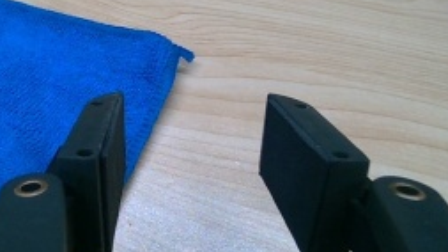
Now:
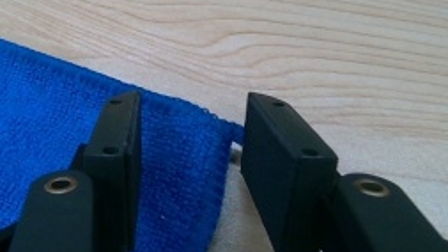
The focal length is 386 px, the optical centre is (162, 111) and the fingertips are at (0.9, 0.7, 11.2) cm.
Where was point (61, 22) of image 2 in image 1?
[70, 4]
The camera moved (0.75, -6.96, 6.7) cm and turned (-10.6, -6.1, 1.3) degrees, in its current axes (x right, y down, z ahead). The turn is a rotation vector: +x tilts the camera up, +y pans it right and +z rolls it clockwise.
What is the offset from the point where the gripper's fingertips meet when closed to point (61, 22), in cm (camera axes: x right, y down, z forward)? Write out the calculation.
Same point in image 1: (70, 4)
Lens distortion: small
Without the rotation = (70, 4) rotated by (10.6, 6.1, -1.3) degrees = (104, -73)
Disparity in y = -73 − 22 = -95 px
Pixels from centre = -73 − 111 = -184 px
Depth = (focal length × move down − pixels from centre × move ahead) ÷ disparity = (386 × (-6.96) − (-184) × 6.7) ÷ (-95) = (-2686.56 − (-1232.8)) ÷ (-95) = -1453.76 ÷ (-95) = 15.3 cm
Right of the camera = (x − centre x) × depth ÷ focal length = (61 − 162) × 15.3 ÷ 386 = -4.0 cm
Down from the camera = (y − centre y) × depth ÷ focal length = (22 − 111) × 15.3 ÷ 386 = -3.5 cm
Offset = (right, down, depth) − fingertips = (-4.0, -3.5, 15.3) − (0.9, 0.7, 11.2) = (-4.9, -4.2, 4.1) cm
Between the fingers? no
